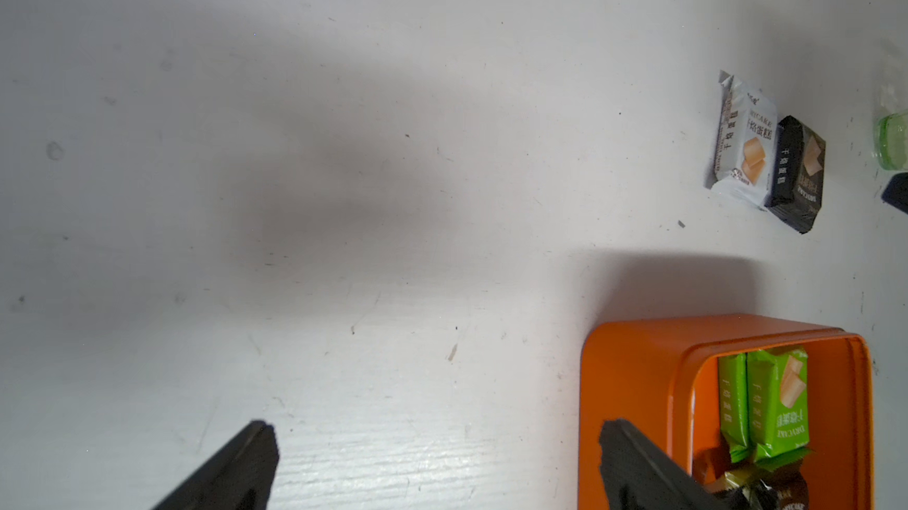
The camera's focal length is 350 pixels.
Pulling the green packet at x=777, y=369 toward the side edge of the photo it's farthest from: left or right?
left
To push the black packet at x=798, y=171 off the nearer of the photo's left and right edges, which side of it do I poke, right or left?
left
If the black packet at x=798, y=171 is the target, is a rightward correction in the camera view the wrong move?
no
